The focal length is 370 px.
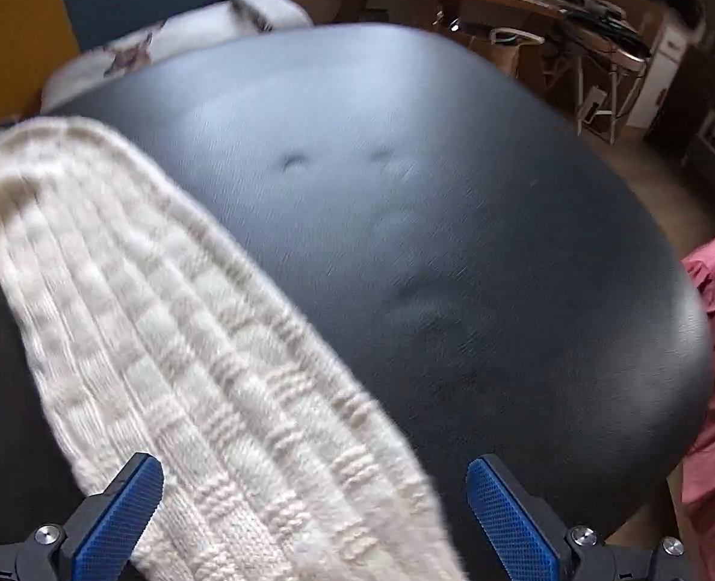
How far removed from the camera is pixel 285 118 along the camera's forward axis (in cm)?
26.0

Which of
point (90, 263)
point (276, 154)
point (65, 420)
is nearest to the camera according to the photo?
point (65, 420)

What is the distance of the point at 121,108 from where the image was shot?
28.9cm

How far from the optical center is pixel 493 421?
14.9 cm

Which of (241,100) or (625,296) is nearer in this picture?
(625,296)

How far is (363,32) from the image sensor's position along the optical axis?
38.4 centimetres

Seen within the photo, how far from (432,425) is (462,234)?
108mm

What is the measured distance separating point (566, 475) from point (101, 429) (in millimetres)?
216

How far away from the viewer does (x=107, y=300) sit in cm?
16.2

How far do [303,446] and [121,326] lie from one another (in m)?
0.107

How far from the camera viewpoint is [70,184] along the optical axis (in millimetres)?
209

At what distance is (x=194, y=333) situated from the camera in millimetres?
154

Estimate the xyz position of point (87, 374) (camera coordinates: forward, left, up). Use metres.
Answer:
(0.139, 0.129, -0.036)

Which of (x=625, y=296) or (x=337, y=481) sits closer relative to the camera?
(x=337, y=481)

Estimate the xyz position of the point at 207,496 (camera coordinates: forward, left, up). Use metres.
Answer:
(0.117, 0.056, -0.078)

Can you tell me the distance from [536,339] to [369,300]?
8.7cm

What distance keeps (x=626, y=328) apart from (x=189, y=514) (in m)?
0.246

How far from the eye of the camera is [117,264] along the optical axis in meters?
0.174

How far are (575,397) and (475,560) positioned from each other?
0.299ft

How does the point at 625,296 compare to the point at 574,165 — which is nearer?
the point at 625,296

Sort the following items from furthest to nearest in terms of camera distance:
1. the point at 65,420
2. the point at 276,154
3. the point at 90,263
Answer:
the point at 276,154
the point at 90,263
the point at 65,420

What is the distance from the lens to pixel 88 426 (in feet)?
0.416

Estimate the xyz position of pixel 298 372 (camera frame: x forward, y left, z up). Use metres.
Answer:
(0.150, 0.025, -0.034)
